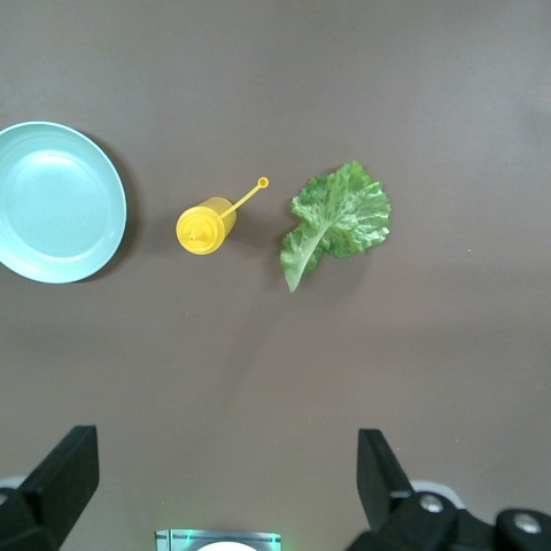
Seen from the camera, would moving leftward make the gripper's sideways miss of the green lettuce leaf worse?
Yes.
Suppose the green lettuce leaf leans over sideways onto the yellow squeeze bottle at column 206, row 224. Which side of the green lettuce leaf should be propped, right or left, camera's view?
Left.
